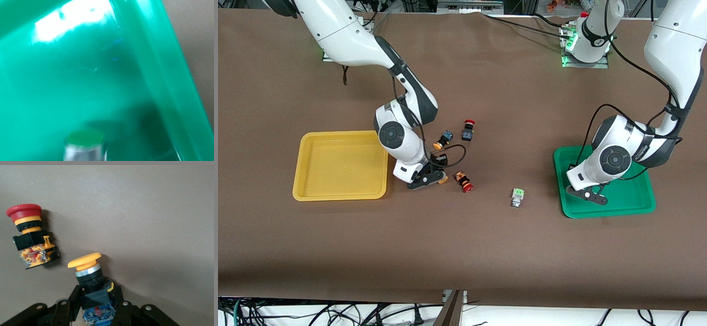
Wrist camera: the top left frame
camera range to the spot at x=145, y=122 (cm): 16.5
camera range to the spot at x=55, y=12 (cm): 15.2
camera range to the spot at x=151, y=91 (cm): 15.9
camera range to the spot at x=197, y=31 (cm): 15.1
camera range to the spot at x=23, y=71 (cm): 16.2
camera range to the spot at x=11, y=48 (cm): 15.9
